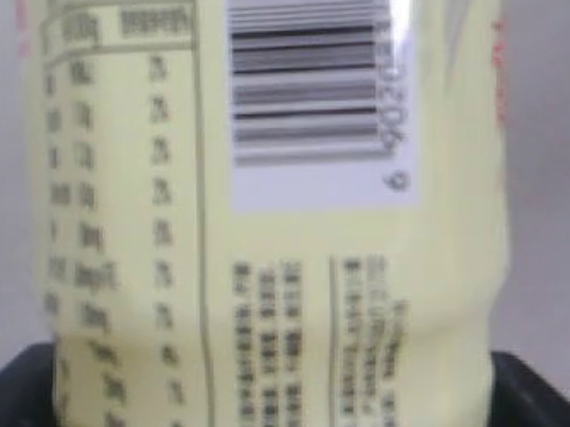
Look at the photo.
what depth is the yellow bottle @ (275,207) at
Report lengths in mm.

About 81 mm.

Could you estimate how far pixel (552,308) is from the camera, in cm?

About 20.7 cm.

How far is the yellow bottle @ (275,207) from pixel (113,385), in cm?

About 2.6 cm.

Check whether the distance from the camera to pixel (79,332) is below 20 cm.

Yes.

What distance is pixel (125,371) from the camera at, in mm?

About 86 mm.

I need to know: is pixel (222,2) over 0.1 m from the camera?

No.

